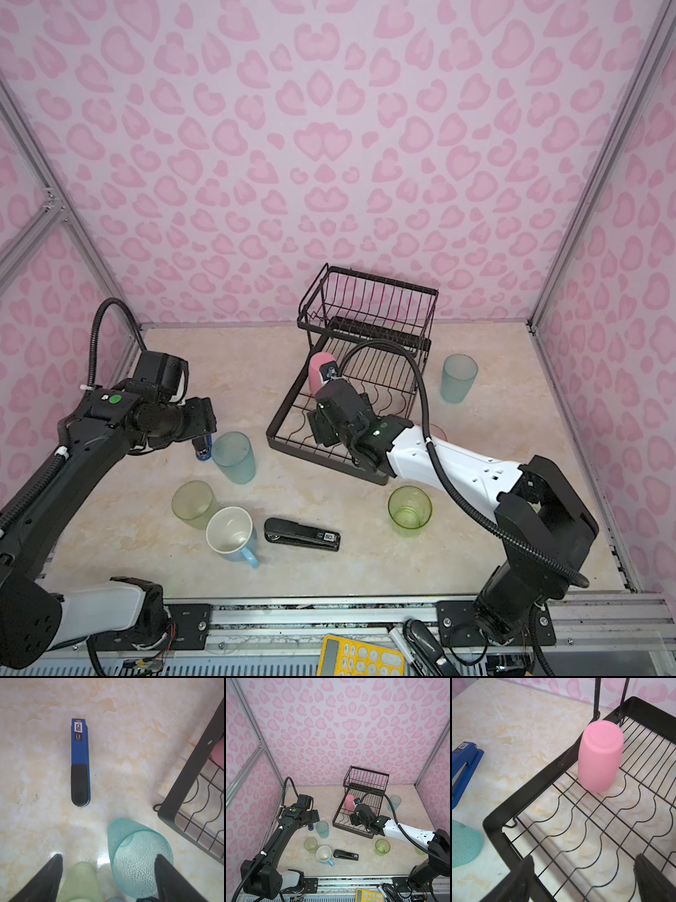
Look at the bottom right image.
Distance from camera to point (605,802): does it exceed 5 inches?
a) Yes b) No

a)

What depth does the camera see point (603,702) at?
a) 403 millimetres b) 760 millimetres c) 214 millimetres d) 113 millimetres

a)

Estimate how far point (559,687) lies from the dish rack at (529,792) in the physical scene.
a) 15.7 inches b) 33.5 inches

a)

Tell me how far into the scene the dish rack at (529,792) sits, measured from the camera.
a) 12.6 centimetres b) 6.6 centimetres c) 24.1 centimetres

c)

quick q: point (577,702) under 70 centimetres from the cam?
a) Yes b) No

a)

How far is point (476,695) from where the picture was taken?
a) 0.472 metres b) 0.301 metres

a)

